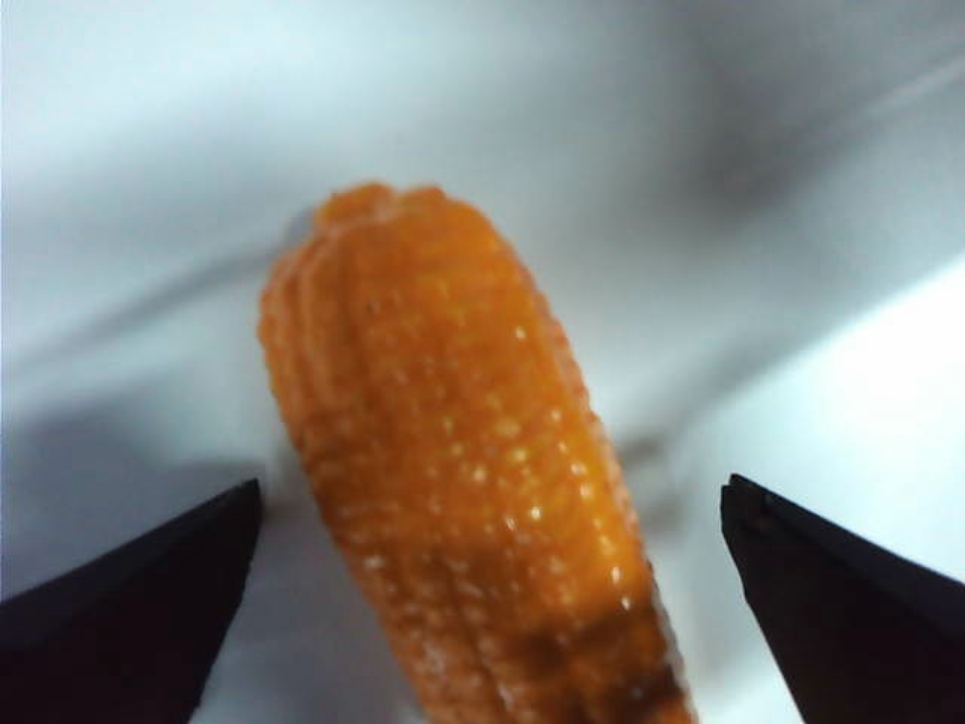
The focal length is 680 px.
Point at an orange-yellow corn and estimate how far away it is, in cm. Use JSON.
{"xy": [460, 463], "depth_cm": 10.5}
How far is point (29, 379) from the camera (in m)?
0.145
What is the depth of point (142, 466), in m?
0.145
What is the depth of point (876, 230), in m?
0.170
